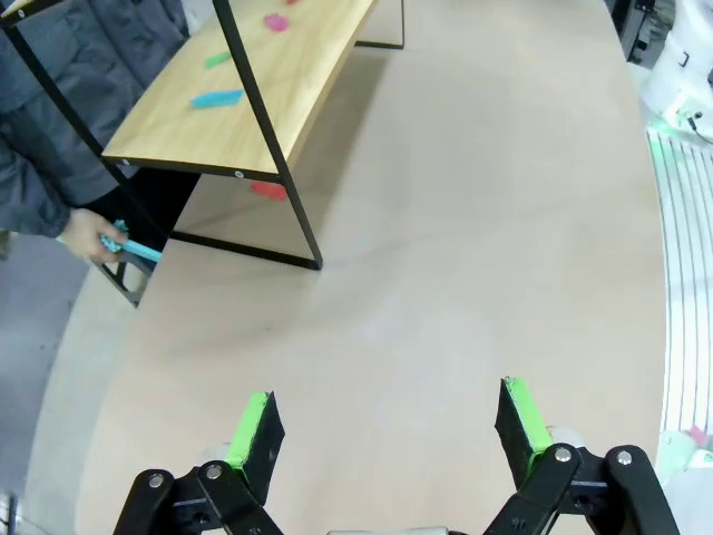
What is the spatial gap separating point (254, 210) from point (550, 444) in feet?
1.420

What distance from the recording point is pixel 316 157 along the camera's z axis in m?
0.489

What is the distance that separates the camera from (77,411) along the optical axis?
1.283 m

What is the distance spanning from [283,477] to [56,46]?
1.879 ft

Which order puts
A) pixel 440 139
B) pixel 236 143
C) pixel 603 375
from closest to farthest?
pixel 236 143 < pixel 603 375 < pixel 440 139

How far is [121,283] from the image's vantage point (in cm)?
131.4

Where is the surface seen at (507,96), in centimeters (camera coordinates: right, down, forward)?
(20.5, -26.9, 51.3)

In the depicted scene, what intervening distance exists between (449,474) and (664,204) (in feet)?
2.040

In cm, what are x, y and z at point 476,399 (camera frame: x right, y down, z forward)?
(10.5, 10.9, 35.9)

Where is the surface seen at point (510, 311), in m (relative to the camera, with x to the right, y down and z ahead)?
(0.148, 0.028, 0.390)

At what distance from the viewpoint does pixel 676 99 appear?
597 mm

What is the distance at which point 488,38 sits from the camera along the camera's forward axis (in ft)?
1.889

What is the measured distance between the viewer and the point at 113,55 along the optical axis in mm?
426

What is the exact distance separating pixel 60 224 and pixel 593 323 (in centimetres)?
74.8

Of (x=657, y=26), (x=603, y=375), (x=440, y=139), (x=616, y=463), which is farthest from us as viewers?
(x=657, y=26)

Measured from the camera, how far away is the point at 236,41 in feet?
0.580

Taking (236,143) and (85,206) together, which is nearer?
(236,143)

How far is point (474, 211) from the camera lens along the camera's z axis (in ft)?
1.440

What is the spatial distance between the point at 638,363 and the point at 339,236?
35.6cm

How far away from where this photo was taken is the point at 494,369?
1.209 feet

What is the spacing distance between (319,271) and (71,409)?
1529 mm

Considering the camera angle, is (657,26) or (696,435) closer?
(696,435)

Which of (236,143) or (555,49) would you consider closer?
(236,143)
